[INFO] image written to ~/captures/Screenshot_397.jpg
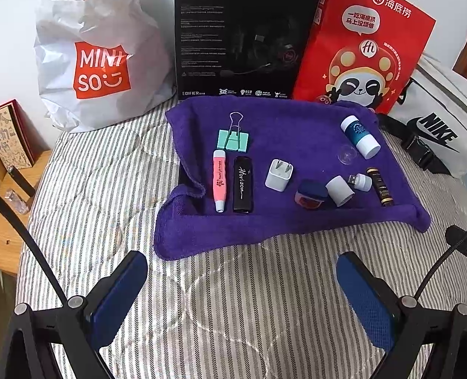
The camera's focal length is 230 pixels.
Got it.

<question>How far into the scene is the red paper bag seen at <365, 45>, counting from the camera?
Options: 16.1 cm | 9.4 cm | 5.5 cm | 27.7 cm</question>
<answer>27.7 cm</answer>
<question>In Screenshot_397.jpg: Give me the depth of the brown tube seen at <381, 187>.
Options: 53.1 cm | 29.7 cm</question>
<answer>29.7 cm</answer>
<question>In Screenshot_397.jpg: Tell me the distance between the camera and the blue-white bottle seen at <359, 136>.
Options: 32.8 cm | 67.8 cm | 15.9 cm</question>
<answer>32.8 cm</answer>
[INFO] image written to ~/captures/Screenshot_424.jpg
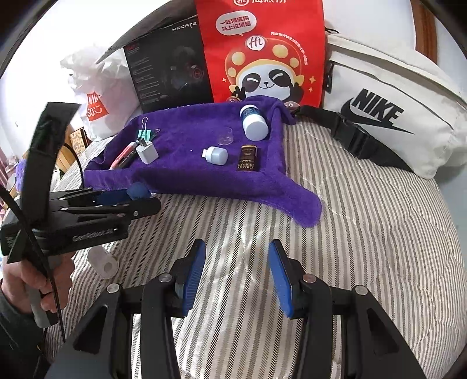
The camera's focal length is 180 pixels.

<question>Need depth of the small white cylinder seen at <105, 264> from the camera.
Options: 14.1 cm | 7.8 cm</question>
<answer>14.1 cm</answer>
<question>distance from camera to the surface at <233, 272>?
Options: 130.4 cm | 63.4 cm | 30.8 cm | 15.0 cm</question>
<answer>15.0 cm</answer>
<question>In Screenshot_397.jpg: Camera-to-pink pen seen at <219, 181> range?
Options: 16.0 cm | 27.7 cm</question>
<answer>27.7 cm</answer>
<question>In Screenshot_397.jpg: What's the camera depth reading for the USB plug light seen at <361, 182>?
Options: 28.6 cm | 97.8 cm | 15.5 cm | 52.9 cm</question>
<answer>28.6 cm</answer>
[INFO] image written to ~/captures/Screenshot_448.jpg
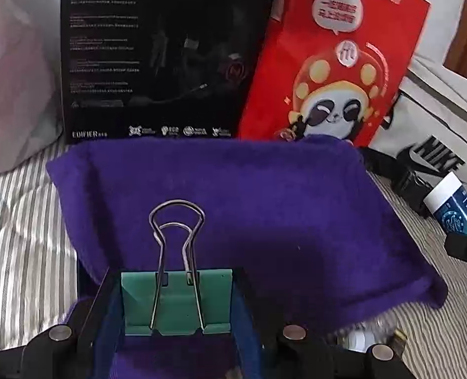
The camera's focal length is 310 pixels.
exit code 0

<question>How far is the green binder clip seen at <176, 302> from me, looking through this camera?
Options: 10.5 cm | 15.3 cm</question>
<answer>10.5 cm</answer>
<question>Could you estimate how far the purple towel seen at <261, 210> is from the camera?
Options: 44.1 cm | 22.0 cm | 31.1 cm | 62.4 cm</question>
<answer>31.1 cm</answer>
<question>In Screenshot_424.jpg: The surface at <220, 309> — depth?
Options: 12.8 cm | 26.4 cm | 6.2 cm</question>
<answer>12.8 cm</answer>
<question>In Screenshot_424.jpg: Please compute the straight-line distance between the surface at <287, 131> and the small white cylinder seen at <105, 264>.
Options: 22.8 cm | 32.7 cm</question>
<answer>32.7 cm</answer>
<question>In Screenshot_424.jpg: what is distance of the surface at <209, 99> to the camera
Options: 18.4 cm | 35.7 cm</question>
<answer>35.7 cm</answer>
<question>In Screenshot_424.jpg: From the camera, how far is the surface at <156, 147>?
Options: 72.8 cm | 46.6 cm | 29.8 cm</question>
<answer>29.8 cm</answer>
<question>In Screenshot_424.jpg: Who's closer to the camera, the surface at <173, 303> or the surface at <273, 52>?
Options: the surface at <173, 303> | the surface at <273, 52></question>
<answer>the surface at <173, 303></answer>
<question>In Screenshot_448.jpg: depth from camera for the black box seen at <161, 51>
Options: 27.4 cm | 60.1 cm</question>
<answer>27.4 cm</answer>
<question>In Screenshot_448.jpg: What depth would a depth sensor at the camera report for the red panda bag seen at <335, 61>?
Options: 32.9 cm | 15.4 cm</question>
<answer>32.9 cm</answer>
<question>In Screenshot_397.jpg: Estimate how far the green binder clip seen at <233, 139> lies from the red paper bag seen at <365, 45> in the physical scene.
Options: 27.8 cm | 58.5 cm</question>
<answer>27.8 cm</answer>
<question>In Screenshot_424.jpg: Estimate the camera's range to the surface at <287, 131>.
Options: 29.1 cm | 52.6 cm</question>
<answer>29.1 cm</answer>
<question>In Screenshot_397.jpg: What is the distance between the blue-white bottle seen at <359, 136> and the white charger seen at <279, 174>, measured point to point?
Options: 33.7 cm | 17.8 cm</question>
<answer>17.8 cm</answer>
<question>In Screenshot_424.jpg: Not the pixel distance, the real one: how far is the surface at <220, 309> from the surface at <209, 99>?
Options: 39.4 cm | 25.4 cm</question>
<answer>39.4 cm</answer>
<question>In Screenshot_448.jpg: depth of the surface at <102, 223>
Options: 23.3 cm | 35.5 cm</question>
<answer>23.3 cm</answer>
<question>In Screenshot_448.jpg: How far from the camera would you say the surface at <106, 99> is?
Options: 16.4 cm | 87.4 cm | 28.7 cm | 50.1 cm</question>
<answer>28.7 cm</answer>
